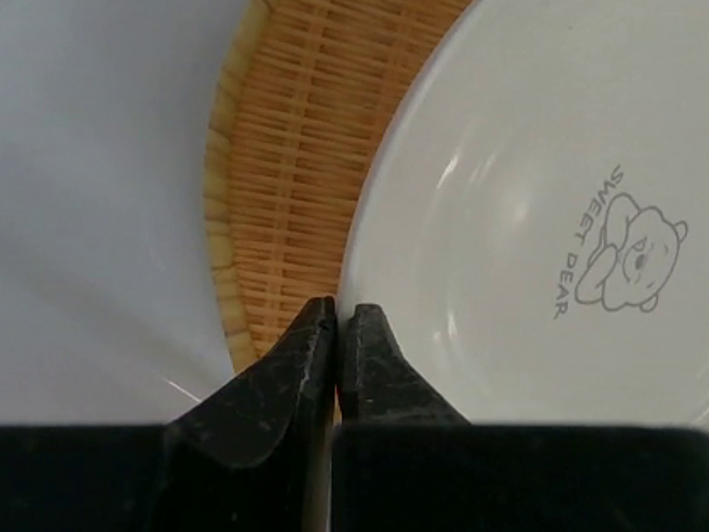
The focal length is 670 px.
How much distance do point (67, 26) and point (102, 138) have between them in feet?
0.144

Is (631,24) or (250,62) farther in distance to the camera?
(250,62)

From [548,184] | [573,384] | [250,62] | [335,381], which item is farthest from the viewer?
[250,62]

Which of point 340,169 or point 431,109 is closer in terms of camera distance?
point 431,109

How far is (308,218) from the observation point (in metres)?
0.266

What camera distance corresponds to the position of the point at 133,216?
0.270 m

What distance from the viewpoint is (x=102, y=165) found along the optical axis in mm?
264

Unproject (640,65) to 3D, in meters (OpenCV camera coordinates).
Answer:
(0.070, -0.049, 0.160)

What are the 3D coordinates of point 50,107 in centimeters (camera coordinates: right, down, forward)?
(-11.7, -6.1, 25.6)

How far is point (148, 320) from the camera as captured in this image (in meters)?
0.278

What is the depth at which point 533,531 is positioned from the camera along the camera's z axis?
0.031m

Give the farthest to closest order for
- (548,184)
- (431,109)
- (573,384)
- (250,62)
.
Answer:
1. (250,62)
2. (573,384)
3. (548,184)
4. (431,109)

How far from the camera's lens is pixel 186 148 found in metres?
0.273

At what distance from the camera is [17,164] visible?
255 millimetres

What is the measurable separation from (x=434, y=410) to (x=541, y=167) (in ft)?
0.317

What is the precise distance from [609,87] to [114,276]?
0.200 m

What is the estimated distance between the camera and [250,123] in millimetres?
256

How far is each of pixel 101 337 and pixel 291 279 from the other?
0.082m

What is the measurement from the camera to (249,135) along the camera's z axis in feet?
0.841

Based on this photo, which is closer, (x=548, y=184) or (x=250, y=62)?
(x=548, y=184)

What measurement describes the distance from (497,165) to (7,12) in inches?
7.77

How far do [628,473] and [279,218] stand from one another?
0.236 meters

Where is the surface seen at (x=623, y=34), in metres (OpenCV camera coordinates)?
(0.064, -0.055, 0.154)
